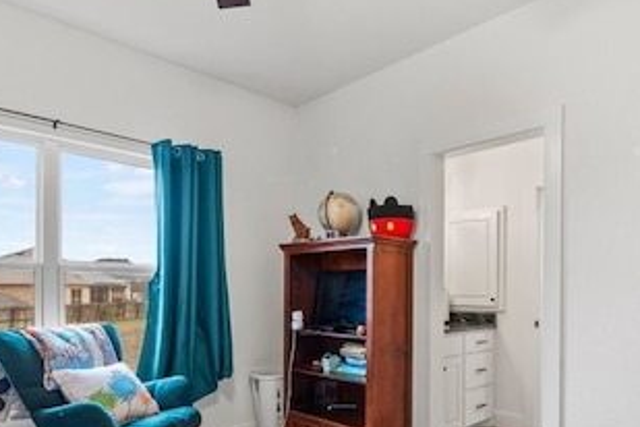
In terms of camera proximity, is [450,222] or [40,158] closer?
[40,158]

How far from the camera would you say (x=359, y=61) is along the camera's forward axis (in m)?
3.26

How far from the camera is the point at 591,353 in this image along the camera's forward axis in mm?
2059

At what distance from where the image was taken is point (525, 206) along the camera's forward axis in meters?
3.88

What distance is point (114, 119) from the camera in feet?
10.5

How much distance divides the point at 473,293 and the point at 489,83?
6.41 ft

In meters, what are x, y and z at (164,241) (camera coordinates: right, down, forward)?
(-0.95, 0.21, 3.15)

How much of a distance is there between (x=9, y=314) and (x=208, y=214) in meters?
1.25

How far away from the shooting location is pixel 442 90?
9.63 ft

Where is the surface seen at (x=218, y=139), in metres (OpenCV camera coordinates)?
(-0.68, -0.48, 3.62)

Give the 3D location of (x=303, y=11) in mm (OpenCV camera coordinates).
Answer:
(-60, -1022, 2744)

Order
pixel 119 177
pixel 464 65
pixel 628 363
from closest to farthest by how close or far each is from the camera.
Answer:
pixel 628 363 < pixel 464 65 < pixel 119 177

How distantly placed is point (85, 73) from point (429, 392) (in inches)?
108

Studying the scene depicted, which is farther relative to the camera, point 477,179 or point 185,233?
point 477,179

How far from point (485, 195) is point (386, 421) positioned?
228 cm

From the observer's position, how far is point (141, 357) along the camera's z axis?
3062 millimetres

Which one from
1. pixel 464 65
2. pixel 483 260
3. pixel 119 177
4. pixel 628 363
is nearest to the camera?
pixel 628 363

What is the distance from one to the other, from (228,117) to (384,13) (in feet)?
4.70

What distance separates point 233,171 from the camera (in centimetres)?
367

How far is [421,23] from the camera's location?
280 centimetres

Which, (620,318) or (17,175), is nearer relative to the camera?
(620,318)

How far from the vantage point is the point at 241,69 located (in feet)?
11.4

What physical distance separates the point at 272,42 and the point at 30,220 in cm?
173
